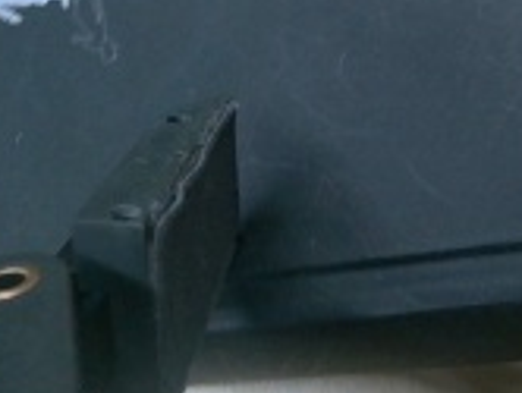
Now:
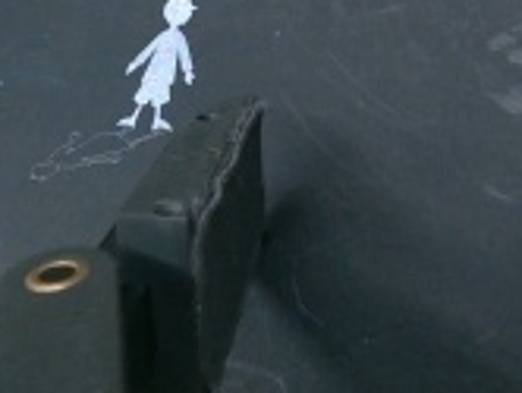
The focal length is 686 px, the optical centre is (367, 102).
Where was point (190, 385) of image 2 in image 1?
on the gripper
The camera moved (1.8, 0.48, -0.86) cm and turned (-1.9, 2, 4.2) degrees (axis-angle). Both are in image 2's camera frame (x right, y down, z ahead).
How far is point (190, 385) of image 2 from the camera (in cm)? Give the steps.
Same point in image 1: it moves with the camera, so can't triangulate
Depth by eye ≈ 6.9 cm
